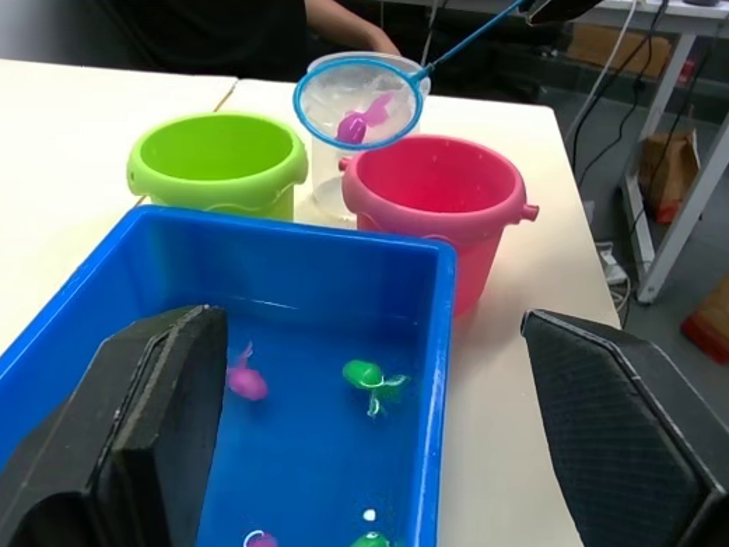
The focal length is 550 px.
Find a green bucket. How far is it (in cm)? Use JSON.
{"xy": [221, 161], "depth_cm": 41.1}
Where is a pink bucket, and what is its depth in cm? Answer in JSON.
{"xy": [437, 188], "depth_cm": 39.0}
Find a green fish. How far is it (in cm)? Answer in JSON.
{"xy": [361, 374], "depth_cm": 31.1}
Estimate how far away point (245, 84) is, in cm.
73.4
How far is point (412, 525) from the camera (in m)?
0.190
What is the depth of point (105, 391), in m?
0.063
